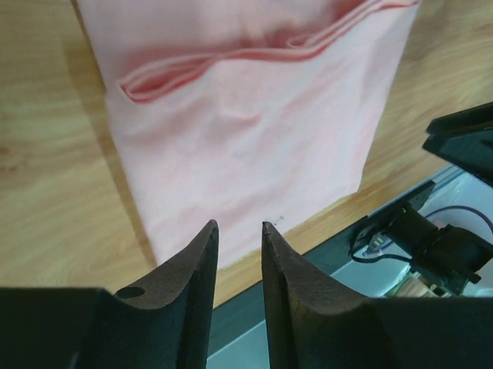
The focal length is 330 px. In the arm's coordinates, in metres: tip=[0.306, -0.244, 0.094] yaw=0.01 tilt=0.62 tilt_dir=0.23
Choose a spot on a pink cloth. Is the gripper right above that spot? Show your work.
Pink cloth: at (248, 84)
Going straight down, the gripper lands at: (176, 158)
Error right in the picture: about 0.045 m
Error up in the picture: about 0.035 m
Picture right, in the arm's axes = (cos(yaw), sin(yaw)) = (cos(0.01), sin(0.01)) = (1.000, 0.010)
Picture up, in the arm's axes = (-sin(yaw), cos(yaw)) = (-0.010, 1.000)
Move = error right * picture right + error up * picture up = 0.045 * (1.000, 0.010) + 0.035 * (-0.010, 1.000) = (0.045, 0.035) m
Target = tip + move = (0.306, -0.244) + (0.045, 0.035) = (0.351, -0.209) m
Distance to move = sqrt(0.045^2 + 0.035^2) = 0.057 m
Lined up (within 0.02 m)? 0.057 >= 0.02, so no
